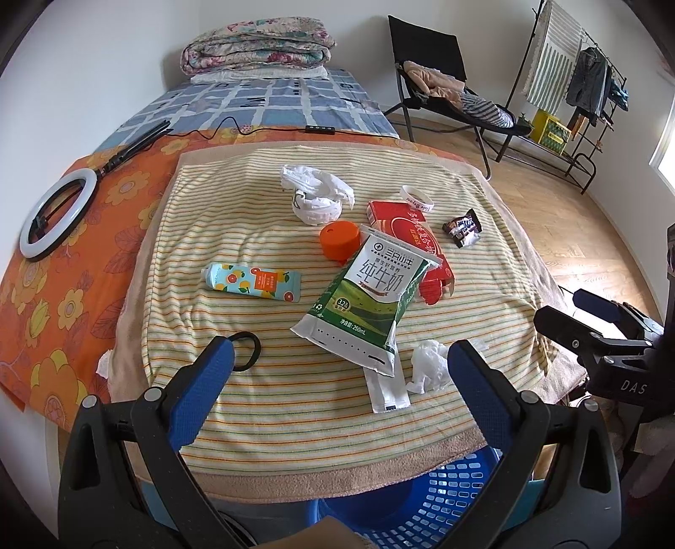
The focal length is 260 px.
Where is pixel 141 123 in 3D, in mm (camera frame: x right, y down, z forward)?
(-686, -498, 610)

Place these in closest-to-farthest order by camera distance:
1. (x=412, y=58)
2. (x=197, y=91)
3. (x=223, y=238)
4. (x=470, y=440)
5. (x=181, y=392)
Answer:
(x=181, y=392) < (x=470, y=440) < (x=223, y=238) < (x=197, y=91) < (x=412, y=58)

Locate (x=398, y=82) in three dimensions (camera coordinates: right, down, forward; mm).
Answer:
(334, -1025, 1163)

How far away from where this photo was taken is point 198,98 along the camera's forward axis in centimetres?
75.4

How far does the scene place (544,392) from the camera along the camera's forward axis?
0.785 feet

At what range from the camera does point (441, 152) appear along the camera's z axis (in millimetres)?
631

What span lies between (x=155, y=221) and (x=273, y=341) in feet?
0.850

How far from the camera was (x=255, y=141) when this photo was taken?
0.487 meters

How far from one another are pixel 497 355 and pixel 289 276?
26.7 centimetres

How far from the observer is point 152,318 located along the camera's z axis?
8.44 inches

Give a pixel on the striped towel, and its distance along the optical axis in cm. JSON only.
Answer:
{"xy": [261, 405], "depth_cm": 20.0}

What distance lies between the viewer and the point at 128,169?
396 mm

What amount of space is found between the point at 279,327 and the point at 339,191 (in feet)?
0.583

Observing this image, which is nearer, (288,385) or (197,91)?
(288,385)

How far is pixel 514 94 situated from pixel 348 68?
124.3cm

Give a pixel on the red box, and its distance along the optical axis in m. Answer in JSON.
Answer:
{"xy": [411, 232], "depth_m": 0.327}

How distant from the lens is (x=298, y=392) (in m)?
0.214

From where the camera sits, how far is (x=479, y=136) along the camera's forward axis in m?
1.252

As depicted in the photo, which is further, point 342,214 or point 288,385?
point 342,214
